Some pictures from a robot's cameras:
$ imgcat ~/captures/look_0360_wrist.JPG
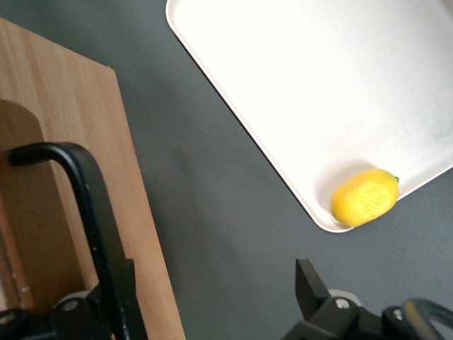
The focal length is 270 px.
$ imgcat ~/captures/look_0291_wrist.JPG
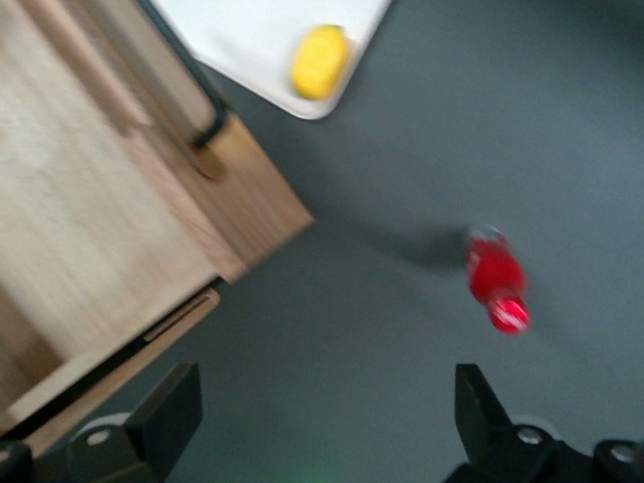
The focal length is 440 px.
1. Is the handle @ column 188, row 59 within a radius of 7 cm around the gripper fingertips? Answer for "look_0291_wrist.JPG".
nope
